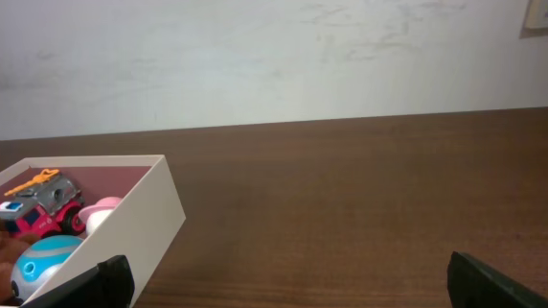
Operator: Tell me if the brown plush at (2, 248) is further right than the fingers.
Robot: No.
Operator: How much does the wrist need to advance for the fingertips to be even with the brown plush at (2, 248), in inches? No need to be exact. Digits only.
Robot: 5
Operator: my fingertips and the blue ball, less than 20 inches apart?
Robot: Yes.
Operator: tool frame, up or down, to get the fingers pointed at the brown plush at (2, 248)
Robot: down
